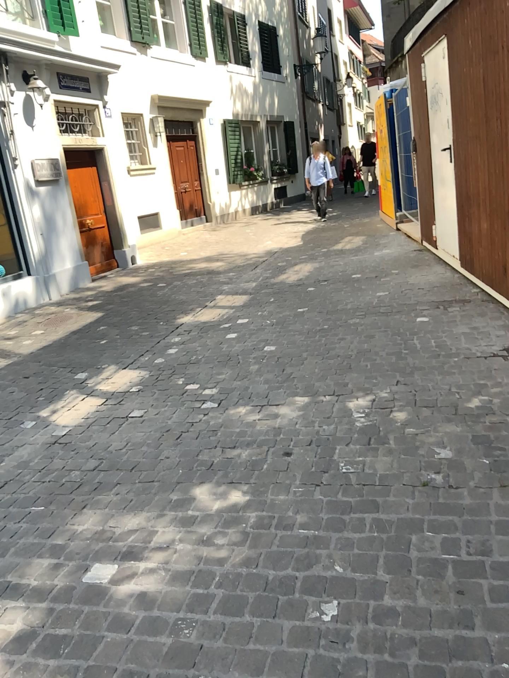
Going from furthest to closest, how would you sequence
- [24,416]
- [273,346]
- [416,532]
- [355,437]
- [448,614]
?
[273,346] → [24,416] → [355,437] → [416,532] → [448,614]

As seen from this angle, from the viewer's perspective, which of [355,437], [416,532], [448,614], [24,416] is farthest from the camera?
[24,416]

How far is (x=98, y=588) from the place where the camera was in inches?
79.4

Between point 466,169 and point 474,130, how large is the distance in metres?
0.41

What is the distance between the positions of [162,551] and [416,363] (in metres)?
2.10

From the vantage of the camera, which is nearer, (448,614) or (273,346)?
(448,614)

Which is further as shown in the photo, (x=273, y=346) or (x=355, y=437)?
(x=273, y=346)

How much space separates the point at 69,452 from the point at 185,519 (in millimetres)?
1091

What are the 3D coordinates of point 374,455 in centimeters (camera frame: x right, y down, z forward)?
(54, 54, 259)

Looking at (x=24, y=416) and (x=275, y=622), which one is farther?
(x=24, y=416)

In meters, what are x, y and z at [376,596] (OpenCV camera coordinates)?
(0.38, 0.81, 1.77)

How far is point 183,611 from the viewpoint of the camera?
1838mm

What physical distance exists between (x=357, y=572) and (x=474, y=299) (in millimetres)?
3473

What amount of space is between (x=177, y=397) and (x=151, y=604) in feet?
6.19

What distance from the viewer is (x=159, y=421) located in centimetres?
338

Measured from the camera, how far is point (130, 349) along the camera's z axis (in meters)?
4.91

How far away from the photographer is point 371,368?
3.65m

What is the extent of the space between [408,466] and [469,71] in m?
3.20

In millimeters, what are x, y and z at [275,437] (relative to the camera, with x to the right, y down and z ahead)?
(104, 517, 2936)

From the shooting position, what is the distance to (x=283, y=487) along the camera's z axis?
2.46 m

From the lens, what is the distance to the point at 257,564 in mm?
2006

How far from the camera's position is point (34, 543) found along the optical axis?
7.74 ft

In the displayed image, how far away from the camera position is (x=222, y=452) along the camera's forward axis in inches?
113
